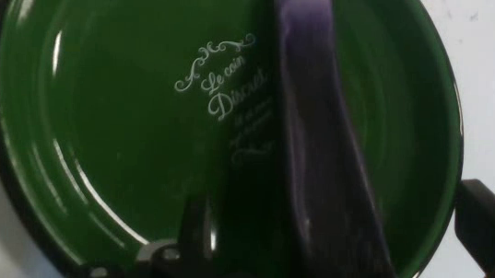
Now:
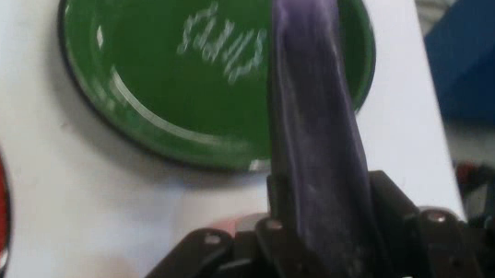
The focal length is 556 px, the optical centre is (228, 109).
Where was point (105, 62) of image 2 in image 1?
[59, 67]
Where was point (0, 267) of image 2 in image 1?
out of view
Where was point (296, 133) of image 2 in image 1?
moved
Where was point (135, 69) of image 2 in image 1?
[100, 93]
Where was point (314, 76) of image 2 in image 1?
moved
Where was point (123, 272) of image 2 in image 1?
out of view
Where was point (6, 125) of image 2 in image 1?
out of view
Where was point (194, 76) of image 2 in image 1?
[185, 135]
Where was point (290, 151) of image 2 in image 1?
moved
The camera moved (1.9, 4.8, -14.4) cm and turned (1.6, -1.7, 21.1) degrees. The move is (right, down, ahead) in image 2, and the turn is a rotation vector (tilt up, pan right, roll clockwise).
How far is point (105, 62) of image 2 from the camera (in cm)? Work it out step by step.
In image 1: (59, 67)
Lens distortion: small
Corrected for the turn = (59, 67) rotated by (-1.6, 1.7, -21.1) degrees = (76, 143)
Parallax in y = 143 − 62 = 81 px
Pixels from centre = 143 − 109 = 34 px
Depth = (focal length × move down − pixels from centre × move ahead) / parallax = (556 × 4.8 − 34 × (-14.4)) / 81 = (2668.8 − (-489.6)) / 81 = 3158.4 / 81 = 39.0 cm
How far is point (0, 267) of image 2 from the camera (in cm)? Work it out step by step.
In image 1: out of view, so can't triangulate
Estimated depth ≈ 29.8 cm
